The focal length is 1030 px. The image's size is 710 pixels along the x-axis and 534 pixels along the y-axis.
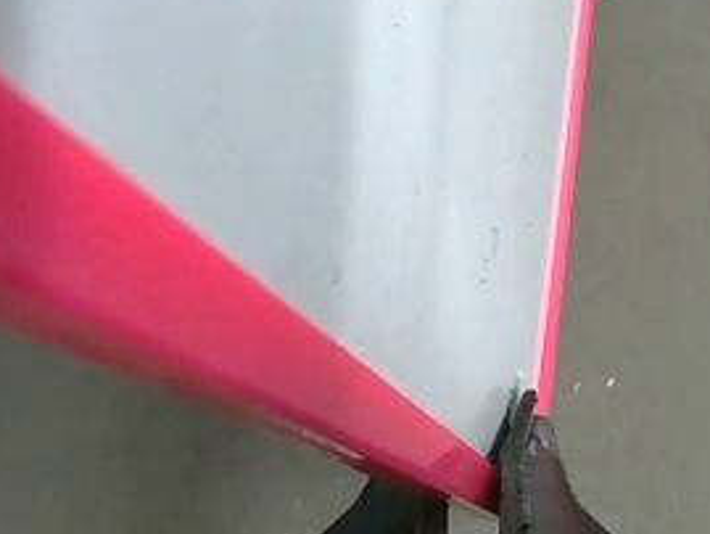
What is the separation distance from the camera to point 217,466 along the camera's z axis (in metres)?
0.174

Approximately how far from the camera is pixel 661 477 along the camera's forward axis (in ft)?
0.707

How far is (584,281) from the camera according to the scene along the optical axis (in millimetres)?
213

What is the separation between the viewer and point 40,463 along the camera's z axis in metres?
0.162

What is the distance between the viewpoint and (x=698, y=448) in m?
0.221

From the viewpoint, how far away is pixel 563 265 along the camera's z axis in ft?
0.671

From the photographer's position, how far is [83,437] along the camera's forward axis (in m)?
0.165
